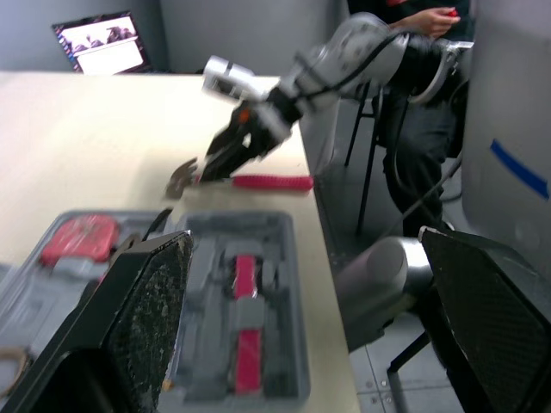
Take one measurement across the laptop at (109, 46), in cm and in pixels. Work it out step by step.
Real size ~ 24.2 cm
Opposite edges: (66, 55), (140, 40)
Size in pixels = sqrt((140 - 66)**2 + (55 - 40)**2) = 76 px
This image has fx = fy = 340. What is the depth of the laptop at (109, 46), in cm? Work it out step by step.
Distance from the camera = focal length * real size / size in pixels = 340 * 24.2 / 76 = 108.3 cm
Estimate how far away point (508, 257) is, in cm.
7.3
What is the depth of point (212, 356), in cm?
24.6
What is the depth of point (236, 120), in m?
0.386
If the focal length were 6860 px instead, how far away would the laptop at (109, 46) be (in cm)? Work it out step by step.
Distance from the camera = focal length * real size / size in pixels = 6860 * 24.2 / 76 = 2184.4 cm
